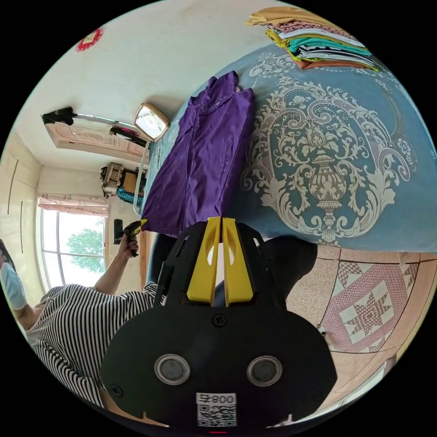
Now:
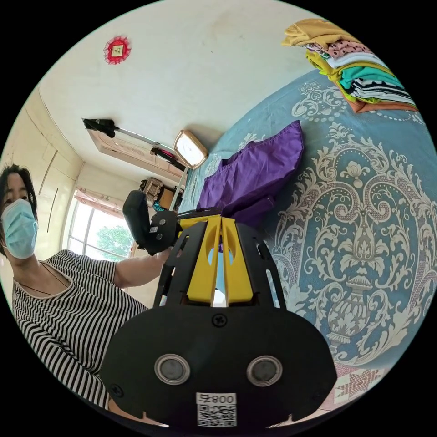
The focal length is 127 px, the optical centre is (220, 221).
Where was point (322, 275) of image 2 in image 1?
[291, 163]
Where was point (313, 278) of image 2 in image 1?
[285, 168]
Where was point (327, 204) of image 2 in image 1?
[281, 122]
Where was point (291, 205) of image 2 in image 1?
[254, 131]
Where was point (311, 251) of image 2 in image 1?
[277, 152]
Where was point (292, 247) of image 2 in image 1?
[262, 156]
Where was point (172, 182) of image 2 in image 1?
[133, 164]
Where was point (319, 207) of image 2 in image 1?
[276, 125]
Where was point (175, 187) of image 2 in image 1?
[136, 168]
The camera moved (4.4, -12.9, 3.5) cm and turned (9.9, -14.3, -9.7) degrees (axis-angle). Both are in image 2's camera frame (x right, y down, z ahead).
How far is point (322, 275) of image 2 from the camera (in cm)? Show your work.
In image 1: (291, 163)
Lens distortion: too large to triangulate
Depth by eye ≈ 14.5 cm
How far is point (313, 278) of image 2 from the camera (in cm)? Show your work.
In image 1: (285, 168)
Lens distortion: too large to triangulate
Depth by eye ≈ 15.5 cm
